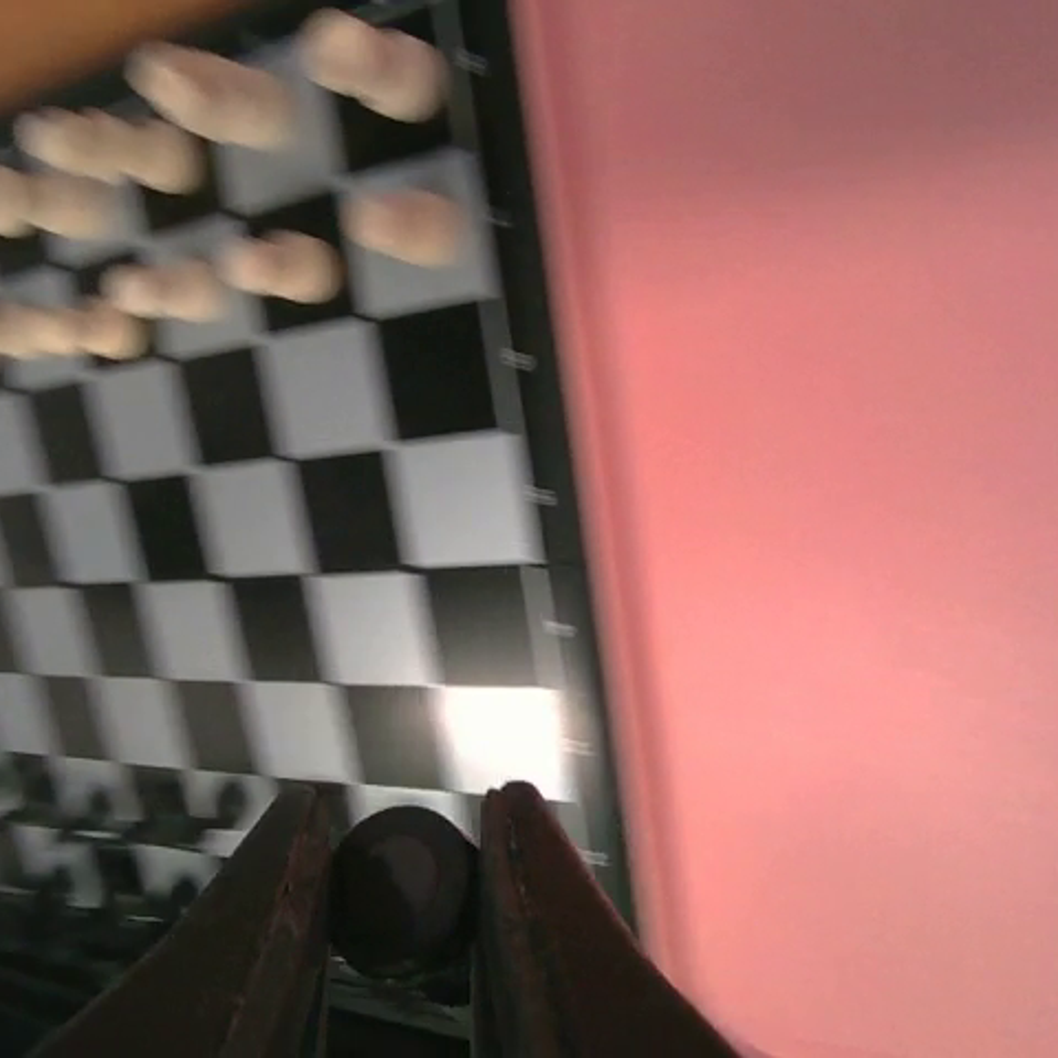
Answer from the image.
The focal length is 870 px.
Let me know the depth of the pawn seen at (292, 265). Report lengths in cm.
20.3 cm
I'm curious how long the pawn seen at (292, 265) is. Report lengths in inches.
1.1 in
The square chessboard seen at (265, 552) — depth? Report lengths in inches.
9.5 in
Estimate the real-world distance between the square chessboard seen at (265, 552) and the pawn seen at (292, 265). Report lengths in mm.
79 mm
